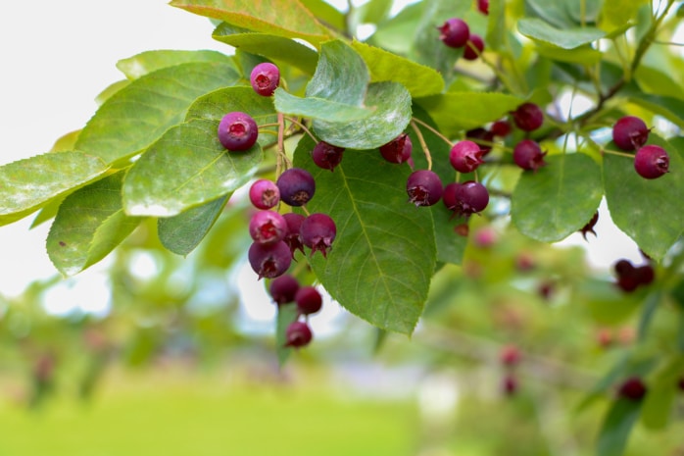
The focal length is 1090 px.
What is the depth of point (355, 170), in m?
0.278
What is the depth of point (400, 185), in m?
0.279
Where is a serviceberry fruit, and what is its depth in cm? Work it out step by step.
Location: (317, 232)
Opposite edges: (317, 213), (323, 256)
Span in the image = √((323 − 317)² + (256 − 213)²) = 43 px
Actual span ≈ 1.0 cm
Distance = focal length × actual span / span in the image = 1090 × 1.0 / 43 = 25.3 cm
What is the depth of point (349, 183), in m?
0.279
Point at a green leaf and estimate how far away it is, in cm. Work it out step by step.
Location: (373, 239)
Opposite edges: (346, 151), (407, 333)
Span in the image = √((407 − 346)² + (333 − 151)²) = 192 px
Actual span ≈ 4.9 cm
Distance = focal length × actual span / span in the image = 1090 × 4.9 / 192 = 27.8 cm
